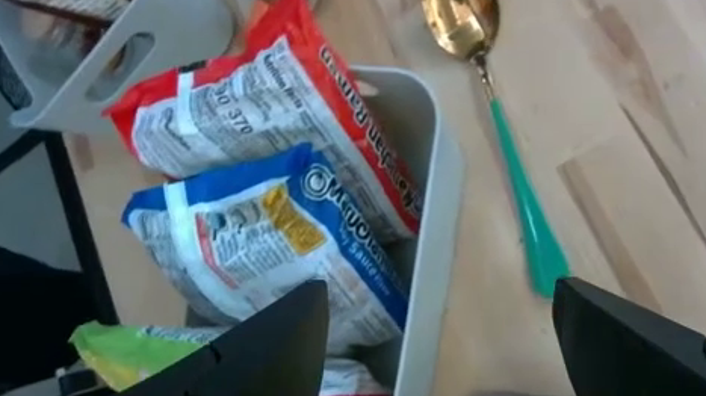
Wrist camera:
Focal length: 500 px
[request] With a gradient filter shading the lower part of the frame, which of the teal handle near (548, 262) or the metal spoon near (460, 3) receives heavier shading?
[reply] the teal handle
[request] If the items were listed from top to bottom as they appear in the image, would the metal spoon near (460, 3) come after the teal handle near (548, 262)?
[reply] no
